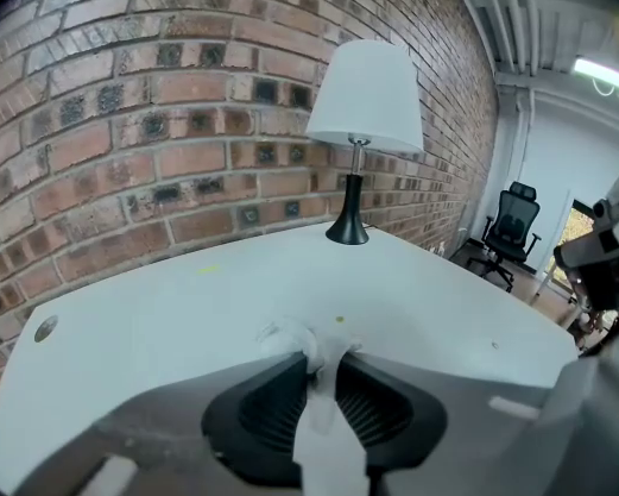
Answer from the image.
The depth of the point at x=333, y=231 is 0.382 metres.
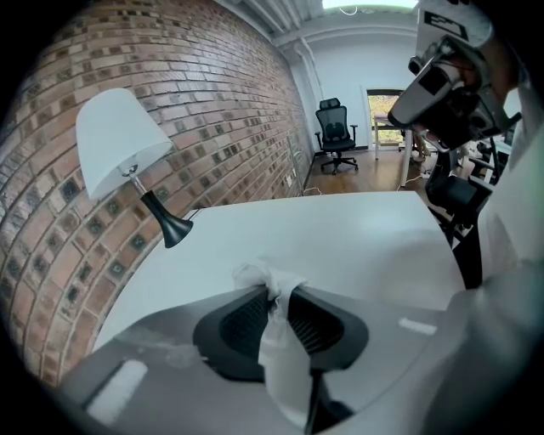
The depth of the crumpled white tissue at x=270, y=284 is 0.105 metres.
